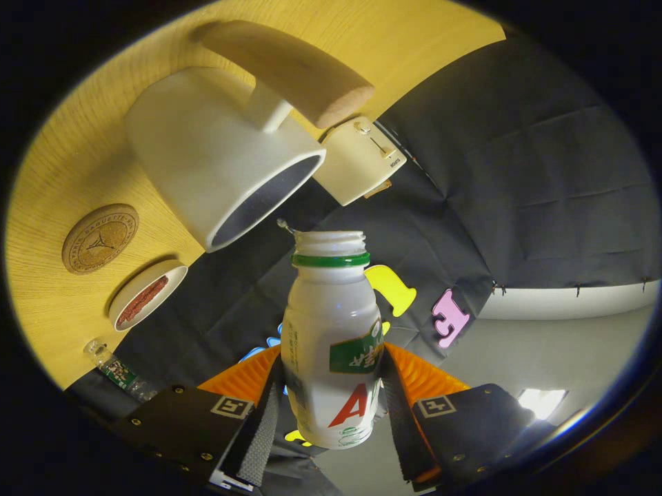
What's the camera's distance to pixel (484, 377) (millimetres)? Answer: about 1095 mm
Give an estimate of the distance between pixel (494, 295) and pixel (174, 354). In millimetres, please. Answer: about 1901 mm
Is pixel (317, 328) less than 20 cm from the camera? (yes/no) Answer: yes
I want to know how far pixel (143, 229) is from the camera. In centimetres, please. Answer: about 17.8 cm
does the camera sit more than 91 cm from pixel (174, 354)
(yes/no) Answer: no
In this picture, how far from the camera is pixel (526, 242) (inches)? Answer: about 31.4 in
